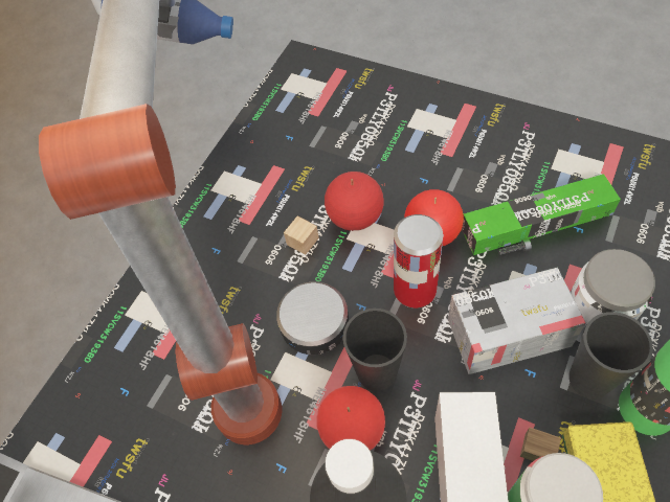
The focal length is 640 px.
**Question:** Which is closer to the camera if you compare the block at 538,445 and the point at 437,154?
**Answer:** the block at 538,445

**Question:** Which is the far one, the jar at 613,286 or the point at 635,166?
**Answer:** the point at 635,166

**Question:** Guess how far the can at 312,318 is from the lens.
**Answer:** 0.751 m

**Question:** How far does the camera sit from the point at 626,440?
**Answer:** 0.653 m

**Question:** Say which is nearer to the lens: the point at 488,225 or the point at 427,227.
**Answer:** the point at 427,227

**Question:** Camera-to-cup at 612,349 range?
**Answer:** 0.692 m

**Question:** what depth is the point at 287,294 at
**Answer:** 0.770 m

